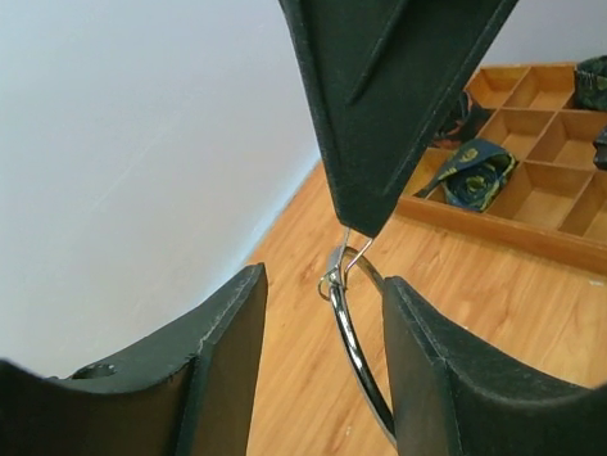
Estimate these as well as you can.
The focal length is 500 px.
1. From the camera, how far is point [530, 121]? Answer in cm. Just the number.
62.5
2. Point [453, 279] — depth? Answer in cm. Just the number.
57.4
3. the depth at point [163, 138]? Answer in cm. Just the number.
76.2
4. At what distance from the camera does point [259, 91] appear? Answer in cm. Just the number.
85.6
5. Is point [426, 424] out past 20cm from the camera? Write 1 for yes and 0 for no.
0
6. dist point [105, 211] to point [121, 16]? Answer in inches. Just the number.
10.8
